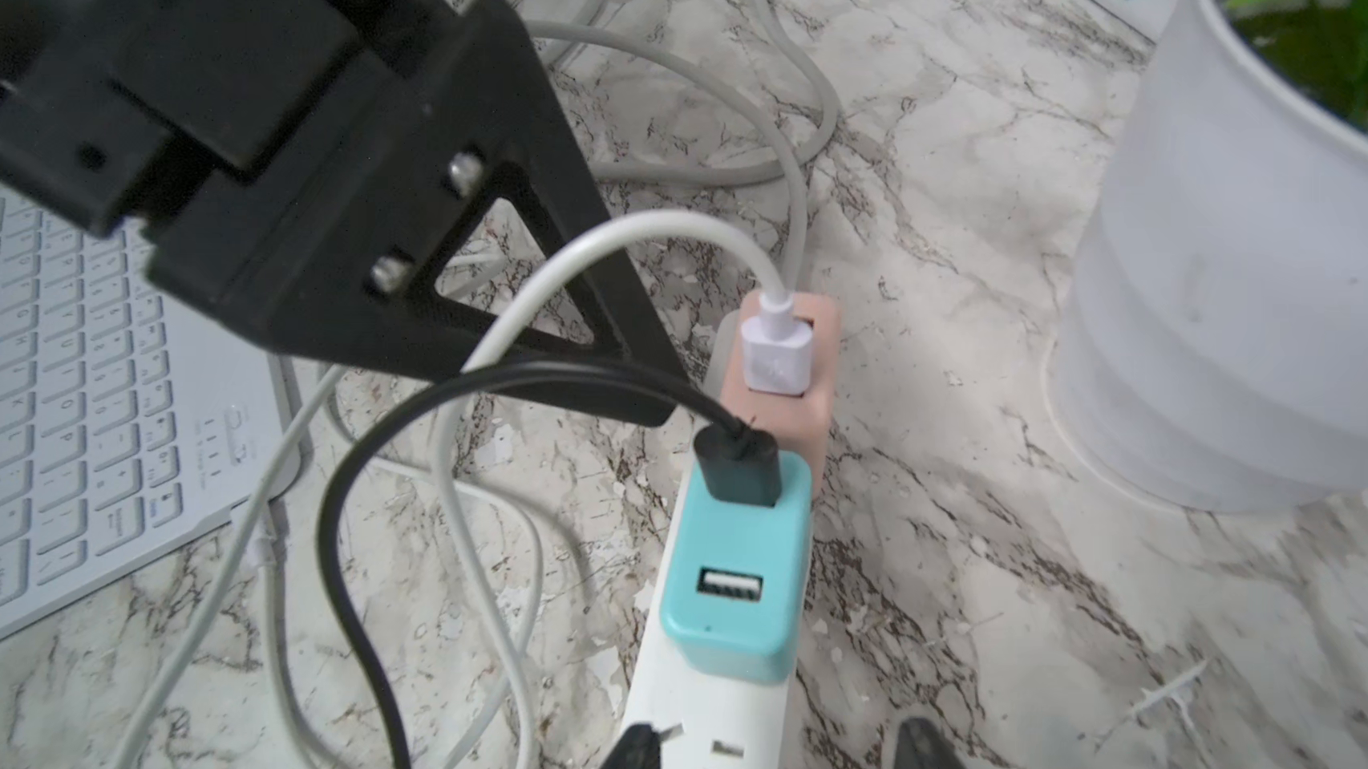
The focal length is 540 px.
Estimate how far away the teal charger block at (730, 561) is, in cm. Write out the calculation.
Actual size ≈ 2.6 cm
Edge pixels: (673, 553), (806, 572)
Size in pixels = sqrt((806 - 673)^2 + (572 - 553)^2) = 134 px
Depth = focal length * actual size / size in pixels = 540 * 2.6 / 134 = 10.5 cm
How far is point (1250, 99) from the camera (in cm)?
9.8
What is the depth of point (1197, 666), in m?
0.160
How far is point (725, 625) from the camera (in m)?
0.100
